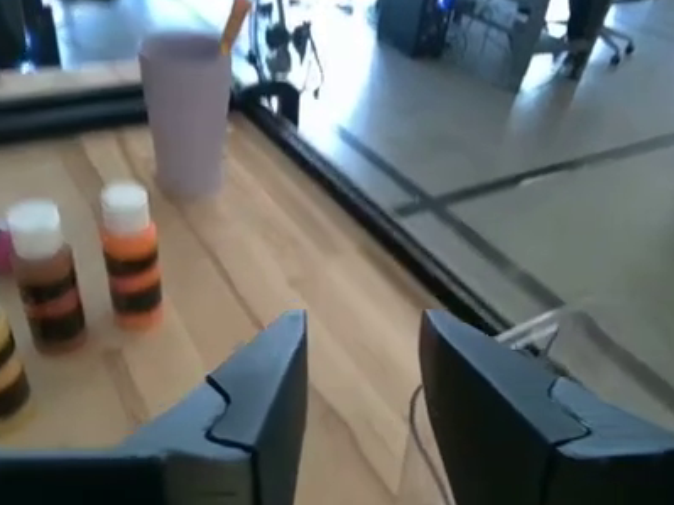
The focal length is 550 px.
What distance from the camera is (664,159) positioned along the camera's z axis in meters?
2.70

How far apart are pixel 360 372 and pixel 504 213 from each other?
190.6 cm

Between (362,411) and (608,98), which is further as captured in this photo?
(608,98)

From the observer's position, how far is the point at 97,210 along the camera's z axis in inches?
18.53

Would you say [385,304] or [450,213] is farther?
[450,213]

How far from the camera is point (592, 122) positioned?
2.96 metres

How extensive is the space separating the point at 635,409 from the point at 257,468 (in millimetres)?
1662

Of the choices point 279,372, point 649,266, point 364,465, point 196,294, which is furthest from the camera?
point 649,266

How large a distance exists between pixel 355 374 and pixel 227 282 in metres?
0.12

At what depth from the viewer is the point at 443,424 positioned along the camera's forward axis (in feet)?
0.34

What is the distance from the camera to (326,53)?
3.36 metres

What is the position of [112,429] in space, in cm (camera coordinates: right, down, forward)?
(-12.9, 10.2, 31.3)

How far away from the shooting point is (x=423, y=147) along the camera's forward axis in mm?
2517

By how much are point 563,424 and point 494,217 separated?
215.3cm

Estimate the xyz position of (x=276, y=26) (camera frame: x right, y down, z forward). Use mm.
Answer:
(-267, -994, 2384)

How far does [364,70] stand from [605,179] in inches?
57.92

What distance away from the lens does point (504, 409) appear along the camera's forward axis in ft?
0.25

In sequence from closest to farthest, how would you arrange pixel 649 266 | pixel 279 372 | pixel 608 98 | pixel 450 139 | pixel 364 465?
pixel 279 372 < pixel 364 465 < pixel 649 266 < pixel 450 139 < pixel 608 98

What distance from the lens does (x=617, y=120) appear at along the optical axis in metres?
3.02

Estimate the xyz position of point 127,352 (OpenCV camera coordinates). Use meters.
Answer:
(-0.137, 0.065, 0.357)

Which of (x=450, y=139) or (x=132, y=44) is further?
(x=132, y=44)

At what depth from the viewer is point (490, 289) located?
179.0 cm
